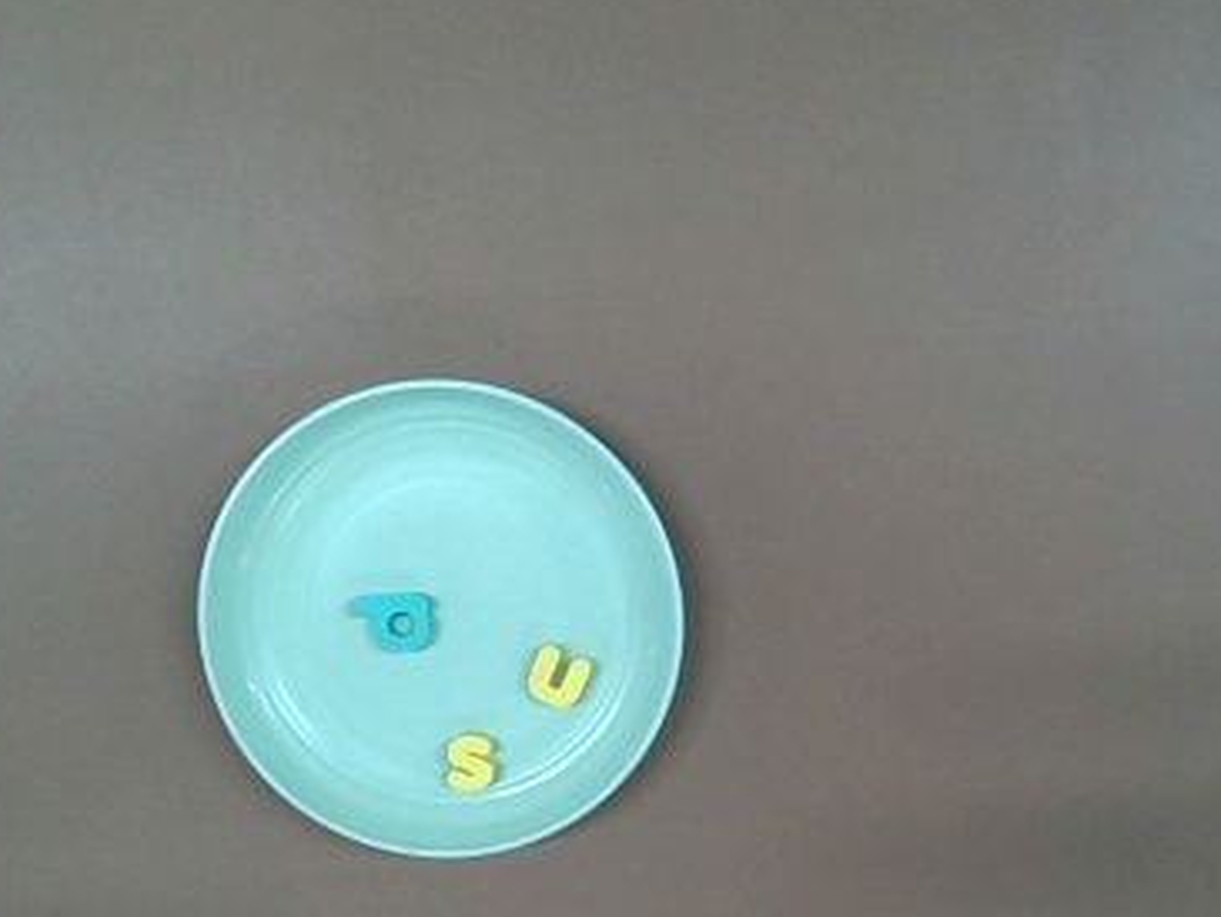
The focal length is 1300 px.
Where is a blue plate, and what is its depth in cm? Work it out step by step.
Location: (436, 607)
Edges: (199, 619), (680, 619)
Apparent span = 680 - 199 = 481 px
True span ≈ 19.9 cm
Depth = focal length * true span / apparent span = 1300 * 19.9 / 481 = 53.8 cm
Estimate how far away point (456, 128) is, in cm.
52.5
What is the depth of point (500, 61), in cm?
52.1
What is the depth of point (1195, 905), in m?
0.58
